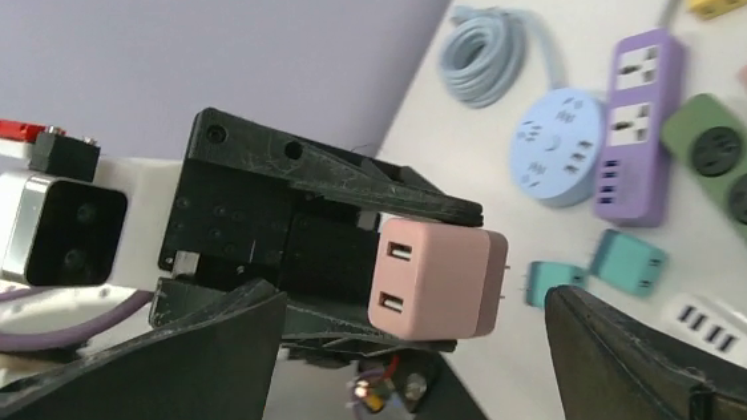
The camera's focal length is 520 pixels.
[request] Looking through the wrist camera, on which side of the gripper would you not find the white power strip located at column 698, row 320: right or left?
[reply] left
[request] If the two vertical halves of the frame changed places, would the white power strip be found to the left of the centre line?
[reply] yes
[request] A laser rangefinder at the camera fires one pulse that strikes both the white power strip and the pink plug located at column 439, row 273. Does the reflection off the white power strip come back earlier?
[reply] no
